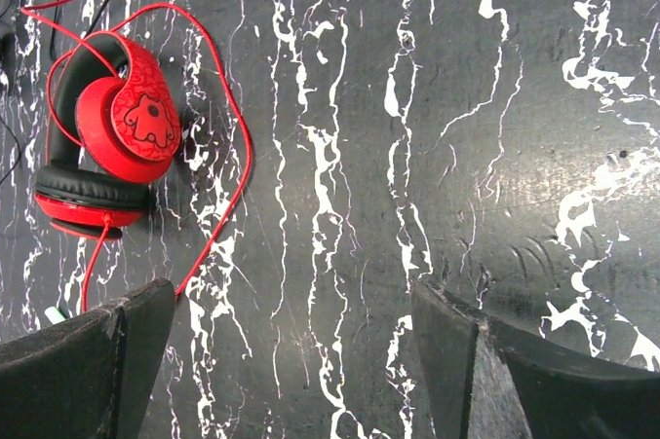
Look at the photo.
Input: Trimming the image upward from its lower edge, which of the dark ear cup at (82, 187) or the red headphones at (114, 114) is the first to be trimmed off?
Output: the dark ear cup
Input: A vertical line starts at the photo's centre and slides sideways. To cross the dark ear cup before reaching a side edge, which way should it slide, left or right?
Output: left
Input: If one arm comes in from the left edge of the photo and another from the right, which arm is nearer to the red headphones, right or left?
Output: left
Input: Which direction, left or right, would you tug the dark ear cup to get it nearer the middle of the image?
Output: right
